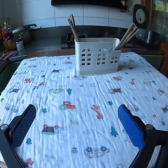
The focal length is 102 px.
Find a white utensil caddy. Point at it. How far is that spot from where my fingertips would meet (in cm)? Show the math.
Where the fingertips would meet: pixel (77, 103), depth ≈ 13.1 cm
White utensil caddy: pixel (97, 56), depth ≈ 38.3 cm
Forward = object depth − fingertip depth = 38.3 − 13.1 = 25.2 cm
Right of the fingertips ≈ 7.8 cm
Down from the fingertips ≈ -11.0 cm
Distance = √(forward² + right² + down²) = √(25.2² + 7.8² + (-11.0)²) = 28.6 cm
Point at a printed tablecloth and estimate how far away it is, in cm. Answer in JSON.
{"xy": [76, 102], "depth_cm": 30.5}
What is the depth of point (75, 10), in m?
1.000
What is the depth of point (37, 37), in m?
1.082
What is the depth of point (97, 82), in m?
0.384
